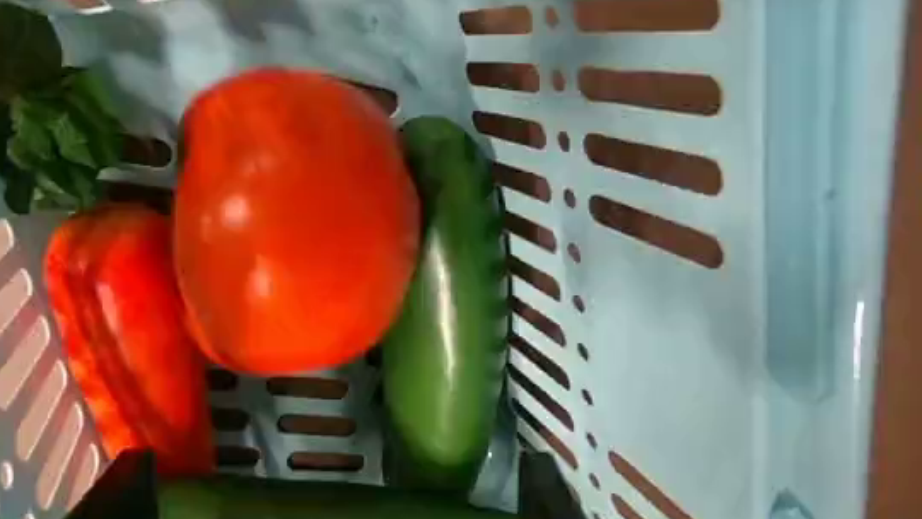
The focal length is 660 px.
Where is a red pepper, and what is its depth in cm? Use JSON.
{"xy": [128, 330], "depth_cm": 19.6}
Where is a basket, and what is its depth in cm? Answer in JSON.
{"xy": [683, 72], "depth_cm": 13.4}
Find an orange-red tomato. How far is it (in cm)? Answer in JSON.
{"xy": [289, 219], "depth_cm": 16.6}
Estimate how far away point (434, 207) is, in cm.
21.6
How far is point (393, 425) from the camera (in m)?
0.238
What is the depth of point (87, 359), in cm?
20.0
